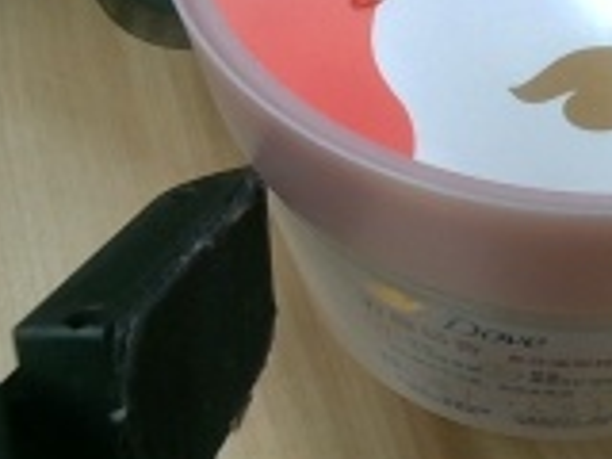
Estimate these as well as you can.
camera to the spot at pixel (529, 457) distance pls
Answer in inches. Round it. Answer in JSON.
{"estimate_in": 7}

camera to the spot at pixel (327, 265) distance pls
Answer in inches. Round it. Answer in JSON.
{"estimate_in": 4}

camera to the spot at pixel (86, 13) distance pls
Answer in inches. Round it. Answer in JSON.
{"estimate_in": 10}

